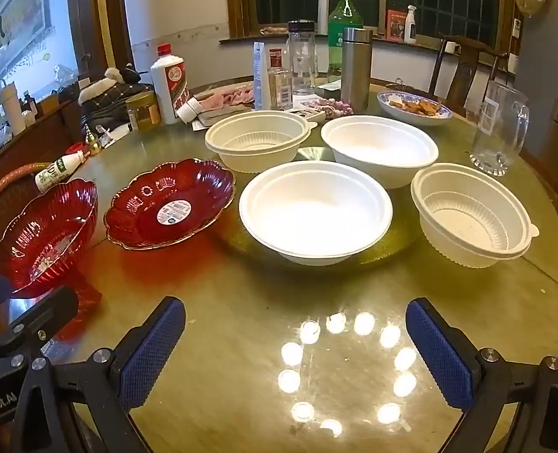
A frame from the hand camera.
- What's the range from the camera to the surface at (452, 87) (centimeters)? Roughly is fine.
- The surface at (452, 87) sits about 103 centimeters away.
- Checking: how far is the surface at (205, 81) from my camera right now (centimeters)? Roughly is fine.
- Roughly 160 centimeters.
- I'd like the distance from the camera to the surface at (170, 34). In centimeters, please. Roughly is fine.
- Estimated at 139 centimeters.
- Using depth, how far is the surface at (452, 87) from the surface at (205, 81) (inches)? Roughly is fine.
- Straight line: 61 inches.
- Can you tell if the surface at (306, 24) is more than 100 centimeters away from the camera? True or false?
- False.
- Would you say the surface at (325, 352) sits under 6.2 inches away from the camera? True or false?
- False.
